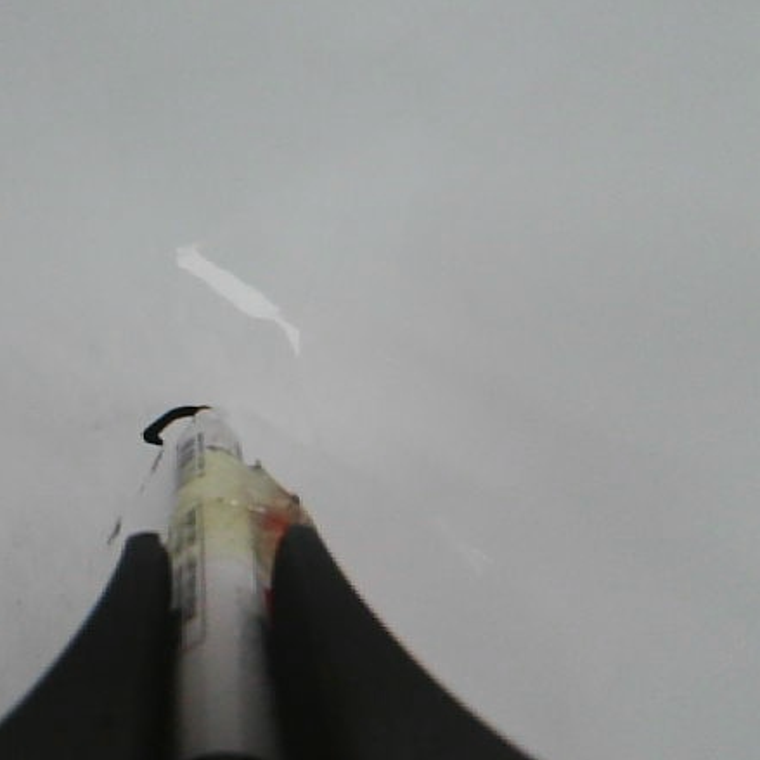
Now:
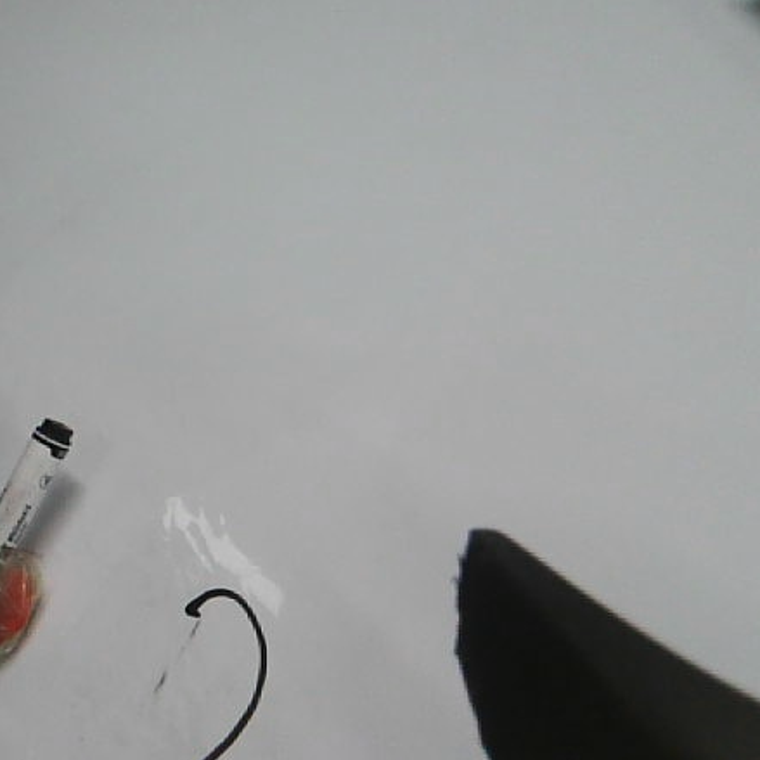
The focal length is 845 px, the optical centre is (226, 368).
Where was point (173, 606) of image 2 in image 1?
[129, 427]
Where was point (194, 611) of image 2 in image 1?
[155, 438]
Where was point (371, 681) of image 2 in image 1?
[420, 534]
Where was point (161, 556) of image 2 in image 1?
[108, 357]
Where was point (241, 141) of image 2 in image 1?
out of view
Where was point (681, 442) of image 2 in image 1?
out of view
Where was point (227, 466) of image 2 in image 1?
[193, 221]
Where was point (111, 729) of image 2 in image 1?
[58, 591]
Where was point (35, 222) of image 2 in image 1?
out of view
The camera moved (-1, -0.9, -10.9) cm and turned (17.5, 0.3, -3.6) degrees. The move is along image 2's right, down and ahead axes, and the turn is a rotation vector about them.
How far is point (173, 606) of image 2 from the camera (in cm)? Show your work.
Match in image 1: (129, 427)
Lens distortion: small
With the camera's turn undone = (129, 427) rotated by (-17.5, -0.3, 3.6) degrees = (105, 694)
Shift in y = 694 − 606 = 88 px
Pixels from centre = 694 − 368 = 326 px
Depth = (focal length × move down − pixels from centre × move ahead) ÷ shift = (845 × (-0.9) − 326 × (-10.9)) ÷ 88 = (-760.5 − (-3553.4)) ÷ 88 = 2792.9 ÷ 88 = 31.7 cm
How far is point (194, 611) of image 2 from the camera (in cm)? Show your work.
Match in image 1: (155, 438)
Lens distortion: small
With the camera's turn undone = (155, 438) rotated by (-17.5, -0.3, 3.6) degrees = (132, 708)
Shift in y = 708 − 611 = 97 px
Pixels from centre = 708 − 368 = 340 px
Depth = (focal length × move down − pixels from centre × move ahead) ÷ shift = (845 × (-0.9) − 340 × (-10.9)) ÷ 97 = (-760.5 − (-3706)) ÷ 97 = 2945.5 ÷ 97 = 30.4 cm
